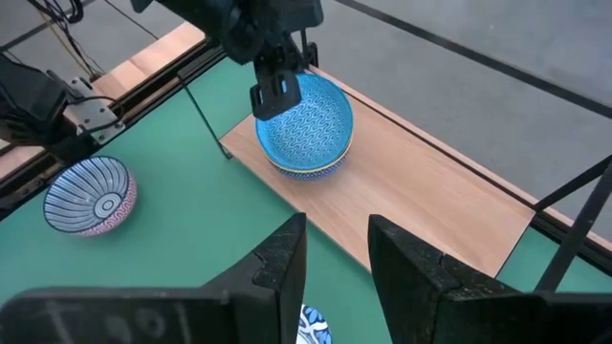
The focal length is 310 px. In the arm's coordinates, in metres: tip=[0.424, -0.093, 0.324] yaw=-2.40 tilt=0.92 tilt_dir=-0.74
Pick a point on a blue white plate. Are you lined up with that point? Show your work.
Blue white plate: at (313, 329)
Where the gripper would land, going straight down: (347, 326)
Error right in the picture ≈ -0.038 m
Error up in the picture ≈ -0.007 m
Picture right, in the arm's axes = (cos(yaw), sin(yaw)) = (cos(-2.40), sin(-2.40)) = (-0.737, -0.675)
Picture up, in the arm's axes = (-sin(yaw), cos(yaw)) = (0.675, -0.737)
Move = error right × picture right + error up × picture up = -0.038 × (-0.737, -0.675) + (-0.007) × (0.675, -0.737) = (0.023, 0.031) m
Goal = tip + move = (0.424, -0.093) + (0.023, 0.031) = (0.447, -0.062) m
Distance to move = √(0.023² + 0.031²) = 0.039 m
Lined up (within 0.02 m)? 0.039 ≥ 0.02, so no
